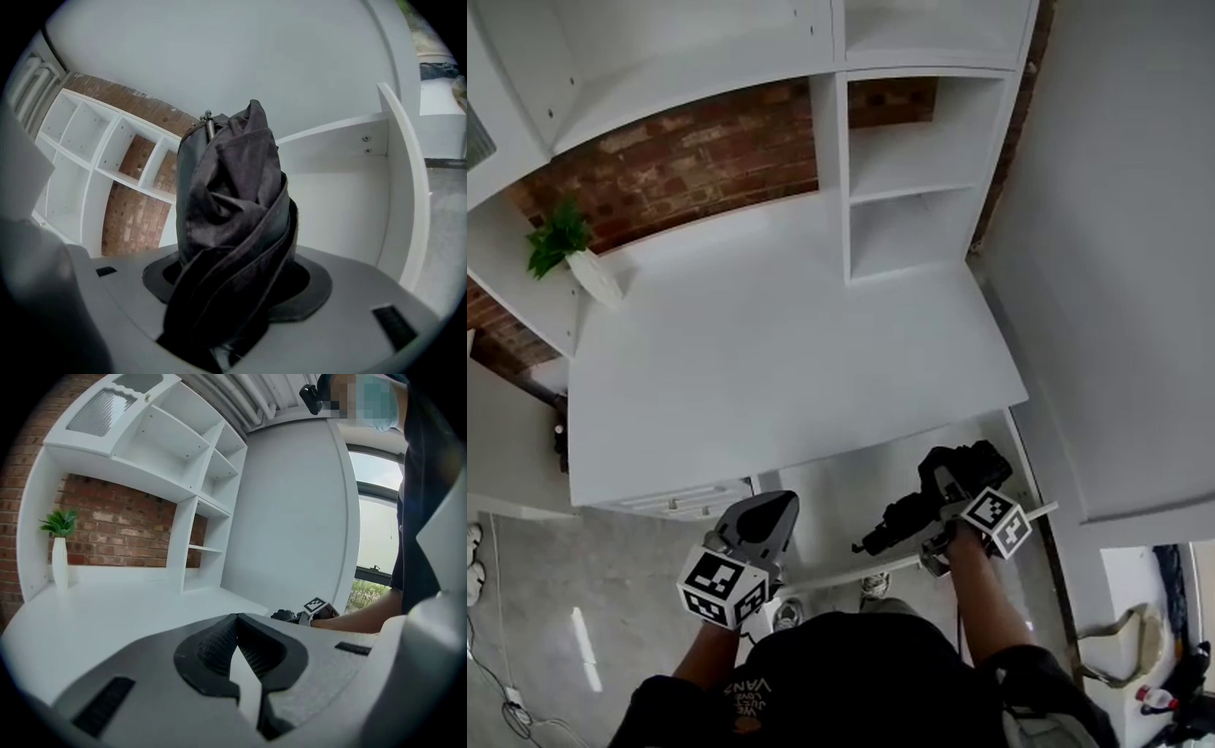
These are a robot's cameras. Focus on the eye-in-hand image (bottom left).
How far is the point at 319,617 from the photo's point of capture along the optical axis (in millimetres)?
247

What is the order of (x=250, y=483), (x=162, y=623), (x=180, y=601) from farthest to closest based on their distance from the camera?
(x=250, y=483), (x=180, y=601), (x=162, y=623)

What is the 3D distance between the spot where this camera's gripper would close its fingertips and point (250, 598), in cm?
92.1

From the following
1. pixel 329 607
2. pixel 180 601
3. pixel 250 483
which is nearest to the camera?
pixel 329 607

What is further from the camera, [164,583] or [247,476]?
[247,476]

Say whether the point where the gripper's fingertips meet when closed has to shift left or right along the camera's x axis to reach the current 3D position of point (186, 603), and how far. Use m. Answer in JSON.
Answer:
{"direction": "left", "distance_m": 0.236}

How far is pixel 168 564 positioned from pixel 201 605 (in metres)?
0.341

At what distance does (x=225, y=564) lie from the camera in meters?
1.160

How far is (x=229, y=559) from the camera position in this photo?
112.9 cm

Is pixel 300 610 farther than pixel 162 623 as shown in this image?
Yes

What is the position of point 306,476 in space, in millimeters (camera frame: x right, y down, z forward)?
(616, -723, 714)

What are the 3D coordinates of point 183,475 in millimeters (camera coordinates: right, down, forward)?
(-341, -558, 583)

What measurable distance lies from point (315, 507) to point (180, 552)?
3.243ft

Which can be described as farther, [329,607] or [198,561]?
[198,561]

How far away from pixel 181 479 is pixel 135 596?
0.736 meters

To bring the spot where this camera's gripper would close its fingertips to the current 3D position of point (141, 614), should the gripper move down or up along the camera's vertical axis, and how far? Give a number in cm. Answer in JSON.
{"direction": "down", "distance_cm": 14.2}

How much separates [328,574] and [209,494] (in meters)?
1.106

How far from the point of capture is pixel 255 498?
98.5 cm

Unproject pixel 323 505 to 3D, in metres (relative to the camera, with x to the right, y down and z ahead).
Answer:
(0.671, -0.419, 0.662)

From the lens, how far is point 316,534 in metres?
0.693

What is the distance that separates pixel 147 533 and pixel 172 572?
30.9 centimetres

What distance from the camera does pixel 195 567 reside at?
94.6cm

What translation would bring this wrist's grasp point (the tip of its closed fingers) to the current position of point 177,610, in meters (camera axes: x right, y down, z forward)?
(-0.245, 0.152, 0.292)

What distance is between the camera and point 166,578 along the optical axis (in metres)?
0.652

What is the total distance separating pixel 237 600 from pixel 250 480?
1.188m

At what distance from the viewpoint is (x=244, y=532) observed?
1.043 metres

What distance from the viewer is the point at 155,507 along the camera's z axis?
0.592 metres
